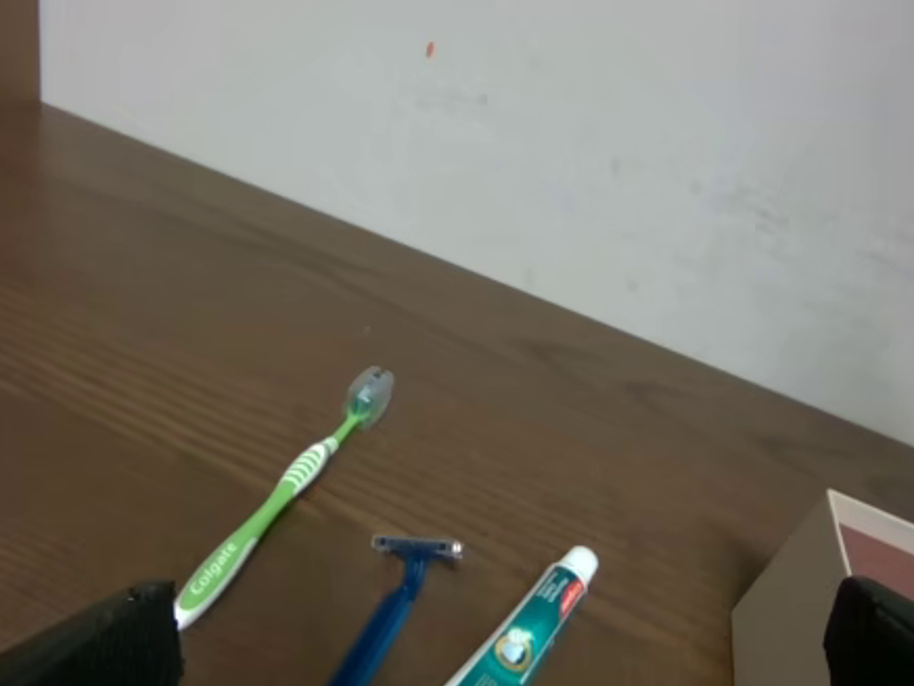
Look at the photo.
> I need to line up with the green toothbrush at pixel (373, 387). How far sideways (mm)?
Looks like 69mm to the left.
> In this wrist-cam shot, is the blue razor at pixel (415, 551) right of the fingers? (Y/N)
N
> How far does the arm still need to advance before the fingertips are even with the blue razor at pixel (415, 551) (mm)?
The blue razor at pixel (415, 551) is 185mm ahead.
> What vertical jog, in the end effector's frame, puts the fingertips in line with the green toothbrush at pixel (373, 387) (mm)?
Move the gripper 108mm down.
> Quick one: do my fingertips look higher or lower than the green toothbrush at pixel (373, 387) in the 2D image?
In the 2D image, the fingertips appear lower than the green toothbrush at pixel (373, 387).
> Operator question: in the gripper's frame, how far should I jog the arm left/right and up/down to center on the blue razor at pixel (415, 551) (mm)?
You'd move 36mm to the left and 145mm down.
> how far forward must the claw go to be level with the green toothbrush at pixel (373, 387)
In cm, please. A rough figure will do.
28cm ahead.
